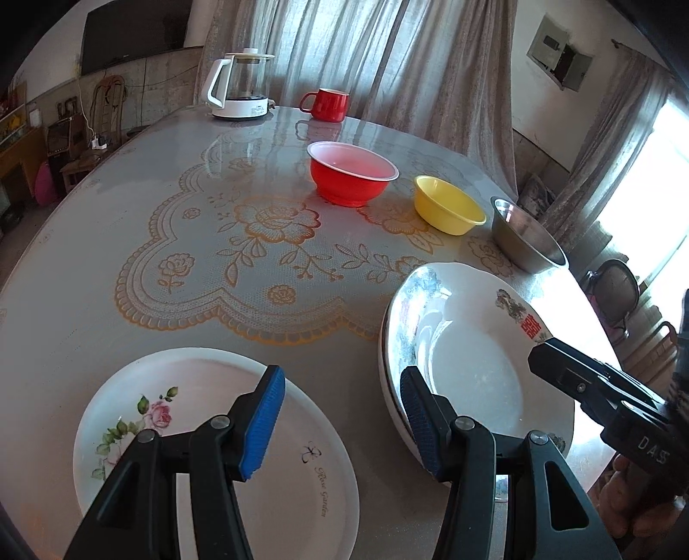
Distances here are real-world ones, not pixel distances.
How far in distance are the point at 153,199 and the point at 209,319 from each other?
0.191 m

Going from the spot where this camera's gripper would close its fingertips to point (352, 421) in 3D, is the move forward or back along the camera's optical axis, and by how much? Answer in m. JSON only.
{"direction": "forward", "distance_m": 0.024}

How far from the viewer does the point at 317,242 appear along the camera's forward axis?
0.825 ft

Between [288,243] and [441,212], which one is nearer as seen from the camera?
[288,243]

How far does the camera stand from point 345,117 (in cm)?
63.6

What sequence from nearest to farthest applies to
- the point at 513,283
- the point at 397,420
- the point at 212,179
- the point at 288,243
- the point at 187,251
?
the point at 397,420 → the point at 187,251 → the point at 288,243 → the point at 212,179 → the point at 513,283

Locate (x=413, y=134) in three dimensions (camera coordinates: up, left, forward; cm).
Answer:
(112.4, -48.8, 149.1)

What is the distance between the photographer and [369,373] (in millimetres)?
180

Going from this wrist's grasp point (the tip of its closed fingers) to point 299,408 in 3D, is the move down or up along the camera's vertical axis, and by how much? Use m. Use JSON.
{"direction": "down", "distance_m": 0.020}

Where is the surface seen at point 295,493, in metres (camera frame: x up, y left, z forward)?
(-0.103, 0.024, 0.112)

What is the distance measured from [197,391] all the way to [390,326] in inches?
4.67

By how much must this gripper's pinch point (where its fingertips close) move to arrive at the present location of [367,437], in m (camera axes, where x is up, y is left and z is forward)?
(-0.051, -0.016, 0.020)

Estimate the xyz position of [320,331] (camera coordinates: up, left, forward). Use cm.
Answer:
(-2.2, 1.5, 19.1)

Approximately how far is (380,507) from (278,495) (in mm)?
62

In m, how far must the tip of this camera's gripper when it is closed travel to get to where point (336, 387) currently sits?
0.043

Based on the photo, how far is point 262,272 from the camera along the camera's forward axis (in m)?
0.210

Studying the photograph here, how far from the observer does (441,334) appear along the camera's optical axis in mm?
211

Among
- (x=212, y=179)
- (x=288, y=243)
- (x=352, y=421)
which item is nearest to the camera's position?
(x=352, y=421)

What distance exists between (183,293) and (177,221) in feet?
0.321

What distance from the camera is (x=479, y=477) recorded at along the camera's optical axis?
50 mm

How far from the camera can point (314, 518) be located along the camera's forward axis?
103 millimetres

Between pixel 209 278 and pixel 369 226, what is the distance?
0.598 ft

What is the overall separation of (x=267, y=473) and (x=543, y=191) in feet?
9.288

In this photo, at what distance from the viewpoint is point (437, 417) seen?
0.080m

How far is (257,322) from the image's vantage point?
181 mm

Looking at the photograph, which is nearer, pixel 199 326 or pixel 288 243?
pixel 199 326

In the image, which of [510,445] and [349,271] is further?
[349,271]
